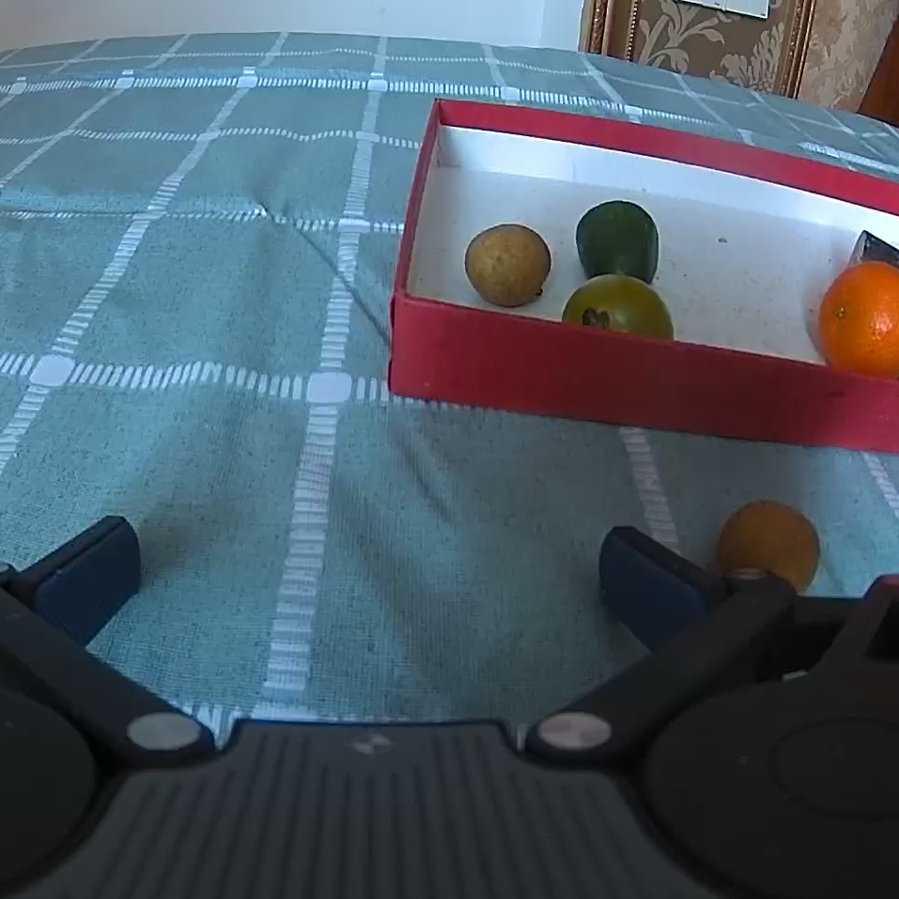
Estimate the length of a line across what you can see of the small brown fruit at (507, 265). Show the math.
Physical span ~ 2.9 cm
Edge pixels: (464, 265), (550, 265)
Apparent span = 550 - 464 = 86 px
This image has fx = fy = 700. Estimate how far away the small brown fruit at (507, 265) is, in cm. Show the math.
Depth = focal length * physical span / apparent span = 700 * 2.9 / 86 = 23.6 cm
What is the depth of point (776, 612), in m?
0.079
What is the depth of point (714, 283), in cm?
26.1
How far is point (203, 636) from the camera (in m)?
0.137
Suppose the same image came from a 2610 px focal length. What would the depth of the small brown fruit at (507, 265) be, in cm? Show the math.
Depth = focal length * physical span / apparent span = 2610 * 2.9 / 86 = 88.0 cm
